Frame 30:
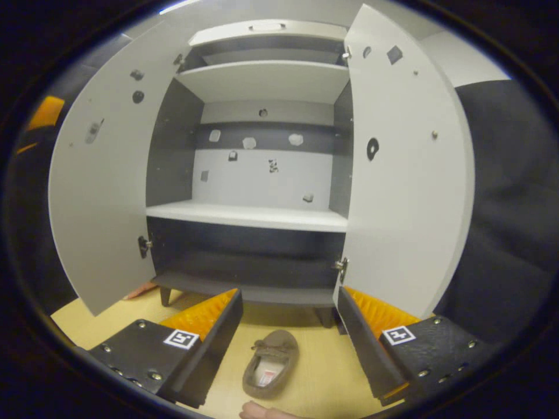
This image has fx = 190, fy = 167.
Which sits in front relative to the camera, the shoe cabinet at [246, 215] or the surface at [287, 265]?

The shoe cabinet at [246, 215].

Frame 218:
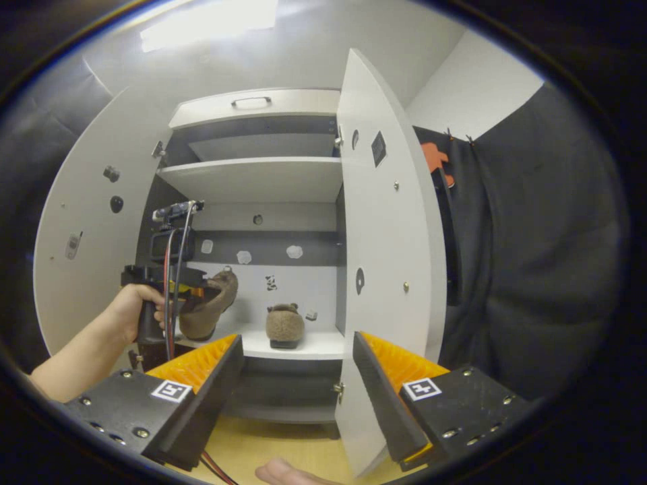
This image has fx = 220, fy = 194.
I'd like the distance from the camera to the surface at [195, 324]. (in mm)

About 317 mm.

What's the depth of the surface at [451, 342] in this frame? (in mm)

About 747 mm.

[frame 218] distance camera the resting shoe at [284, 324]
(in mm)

About 375 mm.

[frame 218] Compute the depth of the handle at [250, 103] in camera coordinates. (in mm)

About 464 mm.

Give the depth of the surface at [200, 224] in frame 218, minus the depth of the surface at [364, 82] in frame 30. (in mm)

404 mm.

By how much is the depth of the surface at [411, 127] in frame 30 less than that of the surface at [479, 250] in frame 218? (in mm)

664 mm.

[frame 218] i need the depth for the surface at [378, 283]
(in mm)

About 228 mm.

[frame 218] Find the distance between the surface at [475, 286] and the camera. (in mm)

About 786 mm.

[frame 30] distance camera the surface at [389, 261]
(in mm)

About 195 mm.

